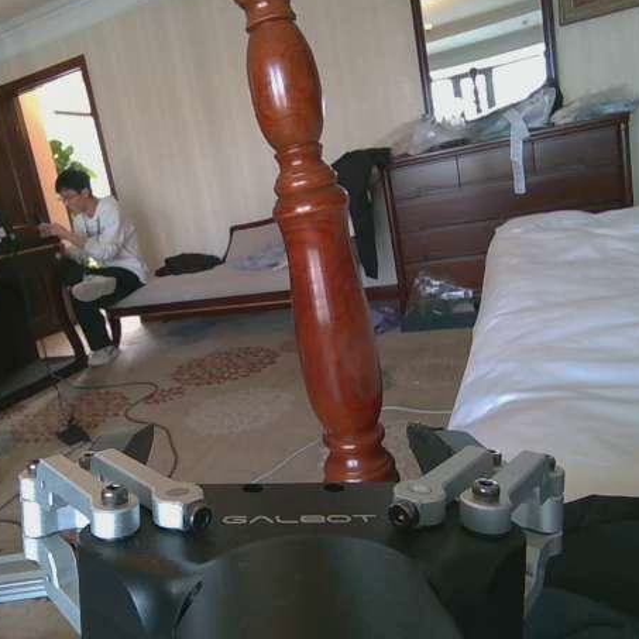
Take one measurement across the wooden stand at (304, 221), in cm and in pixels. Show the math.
Real size ≈ 7.9 cm
Edge pixels: (279, 226), (346, 213)
Size in pixels = sqrt((346 - 279)^2 + (226 - 213)^2) = 68 px
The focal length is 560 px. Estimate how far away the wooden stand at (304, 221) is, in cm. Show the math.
Distance from the camera = focal length * real size / size in pixels = 560 * 7.9 / 68 = 65.1 cm
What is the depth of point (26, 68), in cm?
444.4
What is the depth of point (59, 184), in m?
3.321
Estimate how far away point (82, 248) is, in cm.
347.7
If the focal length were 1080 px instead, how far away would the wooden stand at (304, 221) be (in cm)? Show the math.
Distance from the camera = focal length * real size / size in pixels = 1080 * 7.9 / 68 = 125.5 cm
